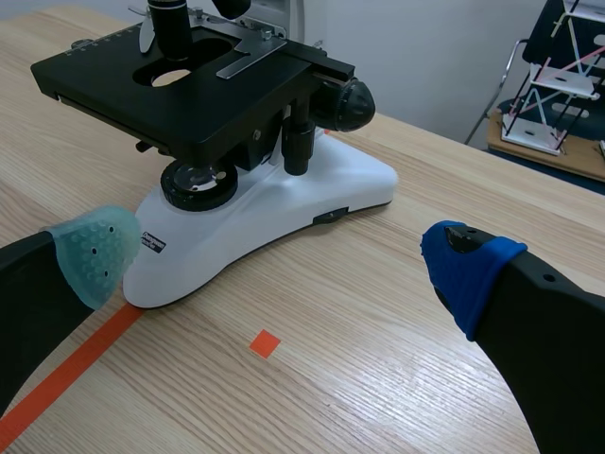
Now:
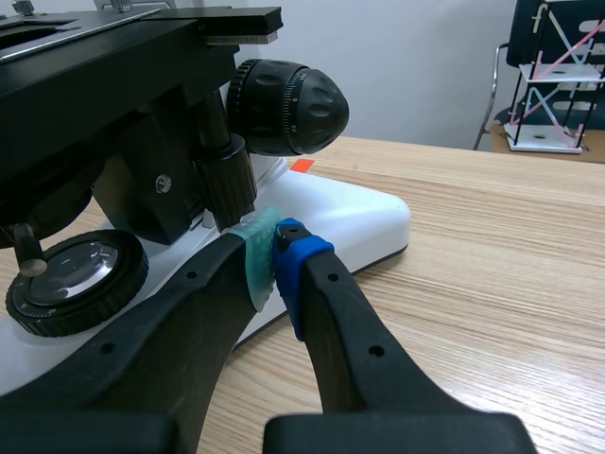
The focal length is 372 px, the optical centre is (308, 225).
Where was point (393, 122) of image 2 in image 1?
[408, 87]
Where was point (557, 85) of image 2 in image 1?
[556, 91]
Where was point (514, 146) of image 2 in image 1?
[505, 136]
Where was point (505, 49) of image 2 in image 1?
[524, 44]
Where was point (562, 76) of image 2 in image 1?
[562, 84]
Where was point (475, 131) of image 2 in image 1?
[478, 115]
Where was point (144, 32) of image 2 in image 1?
[286, 68]
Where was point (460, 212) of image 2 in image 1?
[433, 186]
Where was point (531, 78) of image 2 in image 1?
[535, 80]
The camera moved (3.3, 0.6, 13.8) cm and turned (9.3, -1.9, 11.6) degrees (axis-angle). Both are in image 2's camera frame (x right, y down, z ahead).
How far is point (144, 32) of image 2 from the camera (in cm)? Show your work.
Same point in image 1: (286, 68)
Lens distortion: small
Without the rotation = (286, 68) rotated by (-9.3, 1.9, -11.6) degrees = (276, 141)
Shift in x = 276 - 144 = 132 px
Pixels from centre = 276 - 308 = -32 px
Depth = (focal length * move right - pixels from centre * move ahead) / shift = (372 * 3.3 - (-32) * 13.8) / 132 = (1227.6 - (-441.6)) / 132 = 1669.2 / 132 = 12.6 cm
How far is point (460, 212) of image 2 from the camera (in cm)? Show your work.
Same point in image 1: (433, 186)
Lens distortion: small
Without the rotation = (433, 186) rotated by (-9.3, 1.9, -11.6) degrees = (441, 220)
Shift in x = 441 - 460 = -19 px
Pixels from centre = 441 - 308 = 133 px
Depth = (focal length * move right - pixels from centre * move ahead) / shift = (372 * 3.3 - 133 * 13.8) / (-19) = (1227.6 - 1835.4) / (-19) = -607.8 / (-19) = 32.0 cm
